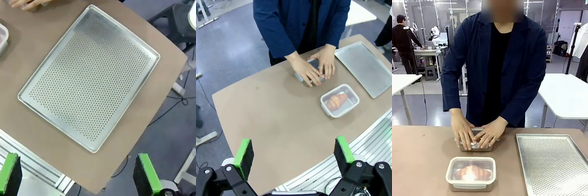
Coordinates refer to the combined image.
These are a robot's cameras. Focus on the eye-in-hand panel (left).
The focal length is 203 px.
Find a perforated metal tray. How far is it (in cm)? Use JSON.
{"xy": [89, 75], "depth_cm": 64.4}
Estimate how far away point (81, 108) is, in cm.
63.7
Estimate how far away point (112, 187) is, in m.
1.539
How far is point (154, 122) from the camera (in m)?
1.582
